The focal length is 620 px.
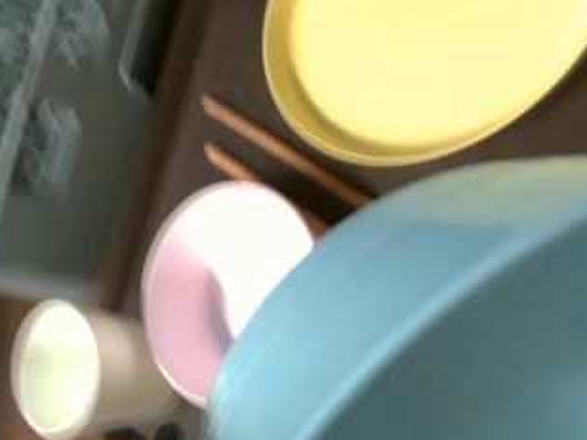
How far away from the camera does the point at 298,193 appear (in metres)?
0.37

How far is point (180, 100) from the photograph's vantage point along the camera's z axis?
0.44 m

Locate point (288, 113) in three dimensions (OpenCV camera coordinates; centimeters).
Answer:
(-0.4, -6.2, 36.5)

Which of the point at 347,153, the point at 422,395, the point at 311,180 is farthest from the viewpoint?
the point at 311,180

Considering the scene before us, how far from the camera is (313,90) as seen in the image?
1.236 ft

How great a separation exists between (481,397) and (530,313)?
21 mm

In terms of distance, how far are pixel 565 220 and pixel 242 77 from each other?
36.3cm

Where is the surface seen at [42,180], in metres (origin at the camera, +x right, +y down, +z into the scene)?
(-0.170, -0.028, 0.401)

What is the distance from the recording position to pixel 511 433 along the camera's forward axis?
14.4cm

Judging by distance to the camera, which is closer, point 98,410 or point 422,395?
point 422,395

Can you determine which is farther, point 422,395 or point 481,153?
point 481,153

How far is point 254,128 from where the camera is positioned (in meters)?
0.40

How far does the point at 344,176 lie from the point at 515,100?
0.09 m

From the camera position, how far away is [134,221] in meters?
0.44

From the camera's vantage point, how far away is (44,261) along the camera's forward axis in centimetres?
41.5

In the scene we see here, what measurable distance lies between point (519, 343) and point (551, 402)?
18mm

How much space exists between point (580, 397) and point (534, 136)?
0.19 m

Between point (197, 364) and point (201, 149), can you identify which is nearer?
point (197, 364)

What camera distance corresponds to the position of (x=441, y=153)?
31.8 cm

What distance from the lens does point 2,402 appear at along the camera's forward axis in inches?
19.21

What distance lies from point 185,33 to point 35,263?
0.20 meters

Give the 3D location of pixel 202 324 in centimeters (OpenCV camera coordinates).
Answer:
(-5.6, 6.4, 37.3)

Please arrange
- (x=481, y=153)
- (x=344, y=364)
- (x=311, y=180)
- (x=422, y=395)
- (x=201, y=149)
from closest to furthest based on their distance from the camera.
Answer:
(x=344, y=364)
(x=422, y=395)
(x=481, y=153)
(x=311, y=180)
(x=201, y=149)
